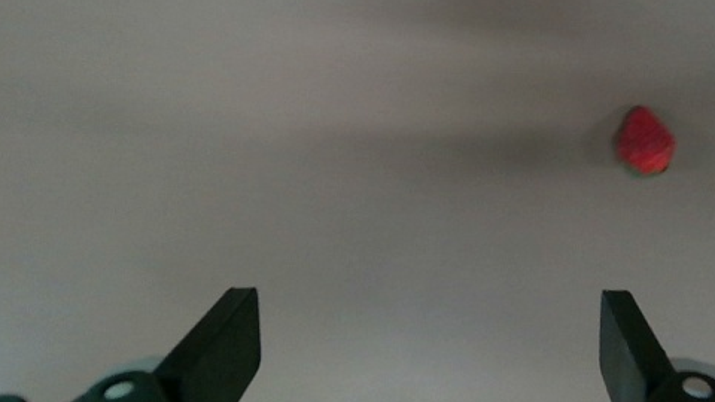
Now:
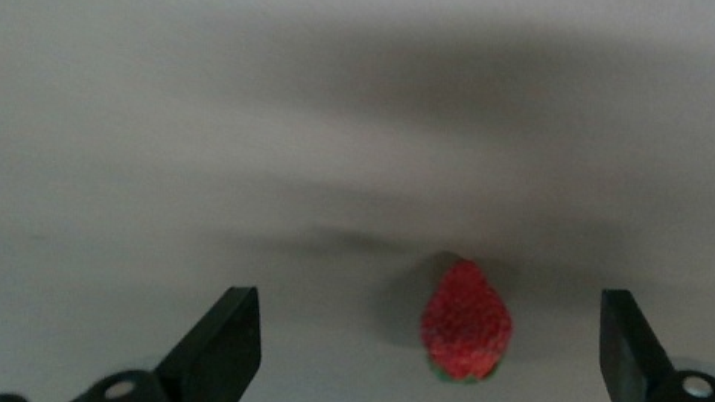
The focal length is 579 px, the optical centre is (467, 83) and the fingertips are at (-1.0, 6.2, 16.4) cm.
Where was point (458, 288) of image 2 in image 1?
[642, 122]
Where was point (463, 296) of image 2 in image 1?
[646, 125]
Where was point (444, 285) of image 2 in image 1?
[630, 121]
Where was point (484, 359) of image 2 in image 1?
[663, 159]
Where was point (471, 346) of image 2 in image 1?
[655, 151]
